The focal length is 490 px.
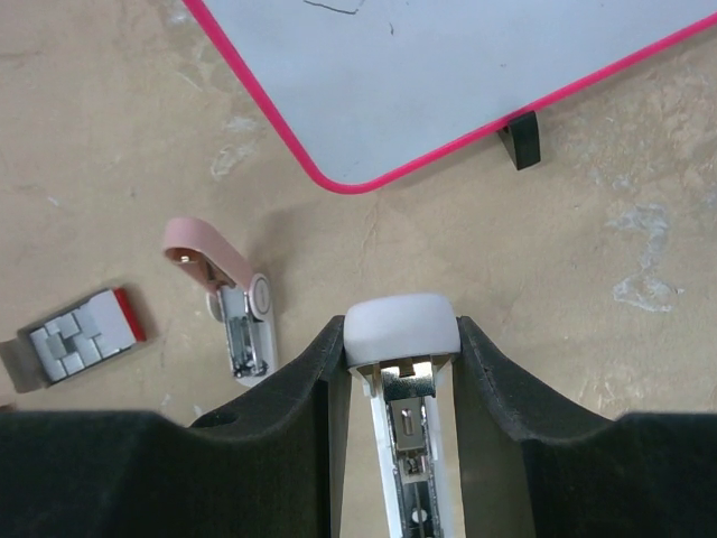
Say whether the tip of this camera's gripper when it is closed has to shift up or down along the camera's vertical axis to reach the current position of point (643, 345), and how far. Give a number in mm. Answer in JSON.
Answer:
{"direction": "down", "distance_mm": 24}

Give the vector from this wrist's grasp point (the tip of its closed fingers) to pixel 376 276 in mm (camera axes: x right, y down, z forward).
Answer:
(-3, -13, 130)

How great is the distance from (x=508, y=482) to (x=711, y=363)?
24.5 centimetres

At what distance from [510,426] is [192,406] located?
0.906 ft

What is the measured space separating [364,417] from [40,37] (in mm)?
300

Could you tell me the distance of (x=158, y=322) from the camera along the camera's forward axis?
0.308 metres

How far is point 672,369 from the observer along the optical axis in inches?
9.72

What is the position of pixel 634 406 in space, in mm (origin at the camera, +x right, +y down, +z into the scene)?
(152, 76, 252)

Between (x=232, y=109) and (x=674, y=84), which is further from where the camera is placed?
(x=232, y=109)

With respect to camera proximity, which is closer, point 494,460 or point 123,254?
point 494,460

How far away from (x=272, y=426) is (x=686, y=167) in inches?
10.38

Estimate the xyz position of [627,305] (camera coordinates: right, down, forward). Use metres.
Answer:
(0.147, 0.020, 0.250)

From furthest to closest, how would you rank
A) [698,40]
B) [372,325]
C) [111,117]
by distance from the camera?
[111,117]
[698,40]
[372,325]

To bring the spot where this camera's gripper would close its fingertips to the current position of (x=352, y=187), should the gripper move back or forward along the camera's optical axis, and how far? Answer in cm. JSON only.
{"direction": "forward", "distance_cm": 9.3}

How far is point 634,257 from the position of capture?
248 millimetres

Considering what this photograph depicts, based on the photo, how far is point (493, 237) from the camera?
264 mm

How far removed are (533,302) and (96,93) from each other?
285 millimetres

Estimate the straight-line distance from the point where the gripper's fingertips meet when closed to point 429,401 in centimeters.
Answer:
5.8

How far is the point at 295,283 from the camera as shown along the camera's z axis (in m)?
0.289

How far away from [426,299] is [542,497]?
74 mm

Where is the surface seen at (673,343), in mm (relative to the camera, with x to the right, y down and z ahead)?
(171, 40, 246)

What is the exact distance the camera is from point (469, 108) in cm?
22.0

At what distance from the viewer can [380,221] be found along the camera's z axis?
27.6cm

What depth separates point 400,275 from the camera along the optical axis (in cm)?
27.6

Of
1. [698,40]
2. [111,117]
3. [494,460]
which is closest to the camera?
[494,460]

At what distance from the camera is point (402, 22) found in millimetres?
188

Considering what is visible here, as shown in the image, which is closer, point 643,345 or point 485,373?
point 485,373
